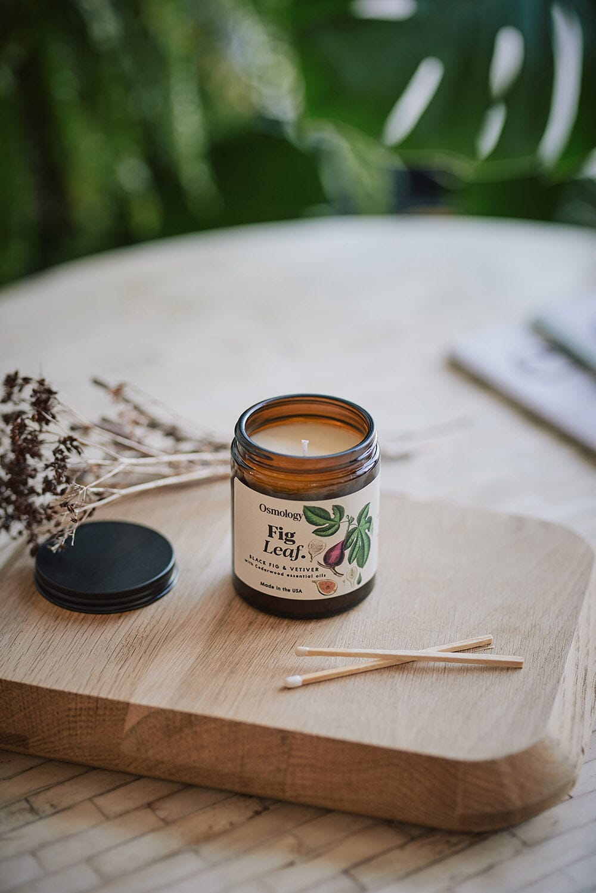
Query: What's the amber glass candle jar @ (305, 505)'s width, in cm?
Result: 6.6 cm.
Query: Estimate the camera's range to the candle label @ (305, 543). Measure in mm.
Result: 594 mm.
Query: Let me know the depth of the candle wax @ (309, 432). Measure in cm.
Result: 64.2 cm.
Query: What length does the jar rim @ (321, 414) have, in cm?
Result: 6.4 cm.
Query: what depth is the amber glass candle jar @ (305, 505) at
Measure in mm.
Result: 589 mm.
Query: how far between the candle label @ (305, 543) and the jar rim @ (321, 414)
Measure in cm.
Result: 8.1 cm.
